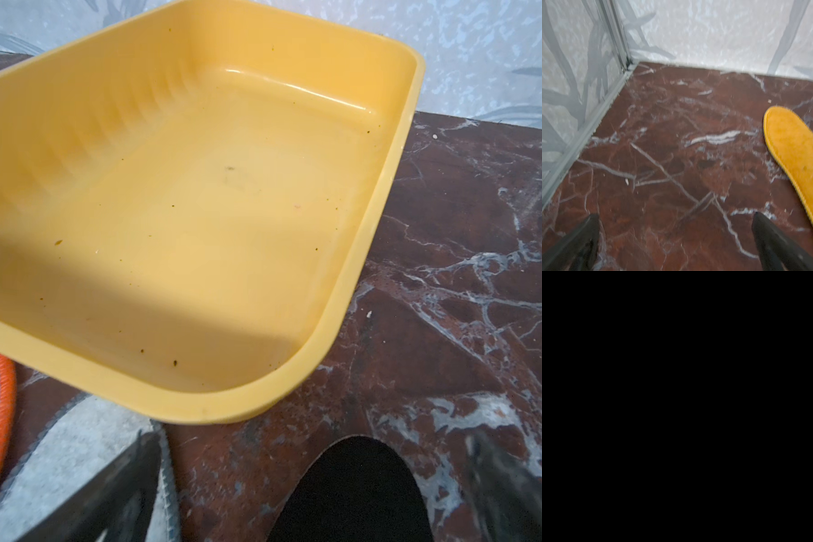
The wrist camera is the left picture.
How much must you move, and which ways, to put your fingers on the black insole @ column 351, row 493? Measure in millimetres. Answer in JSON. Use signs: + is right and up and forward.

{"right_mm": 18, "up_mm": -60, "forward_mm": 21}

